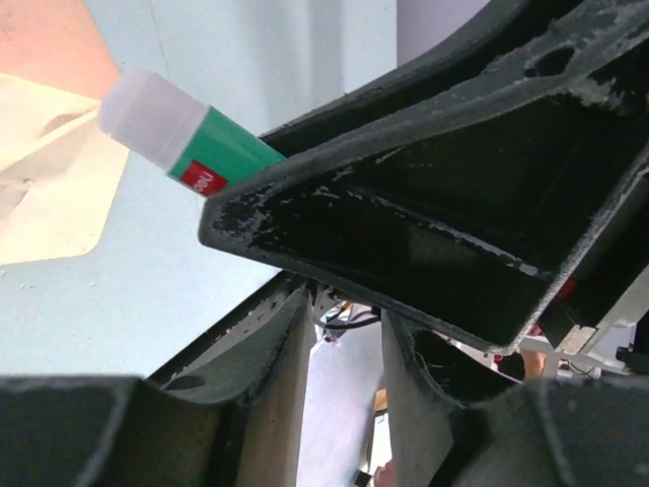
pixel column 318, row 113/pixel column 595, row 216 farther from lens: Pixel column 318, row 113.
estimated depth of pixel column 305, row 250: 4.1 inches.
viewer distance to pixel column 37, row 219: 10.1 inches.
pixel column 504, row 44 depth (from camera): 4.3 inches.
depth at pixel column 398, row 404: 3.8 inches.
distance camera to pixel column 515, row 189: 3.8 inches.
distance from pixel column 37, row 219 to pixel column 318, row 113: 8.4 inches.
